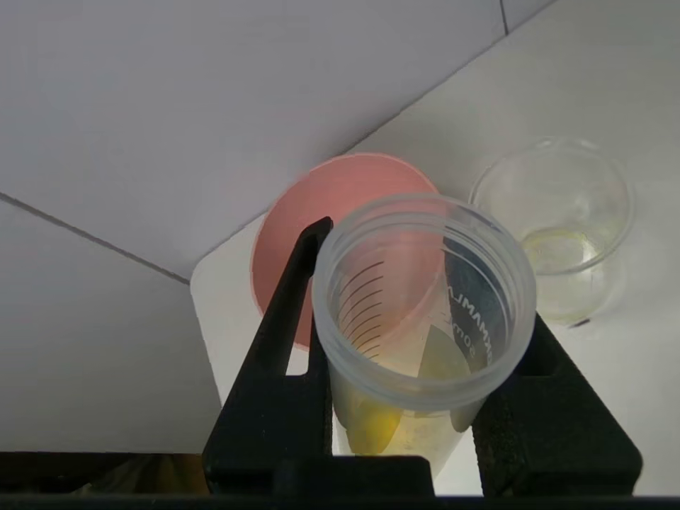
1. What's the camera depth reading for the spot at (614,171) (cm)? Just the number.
32.7
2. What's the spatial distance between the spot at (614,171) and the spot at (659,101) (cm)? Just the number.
6.6
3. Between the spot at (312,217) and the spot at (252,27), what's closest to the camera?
spot at (252,27)
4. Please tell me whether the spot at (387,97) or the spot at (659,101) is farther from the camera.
spot at (387,97)
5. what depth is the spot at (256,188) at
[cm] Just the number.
43.3
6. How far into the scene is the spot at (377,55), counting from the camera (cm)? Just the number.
37.5
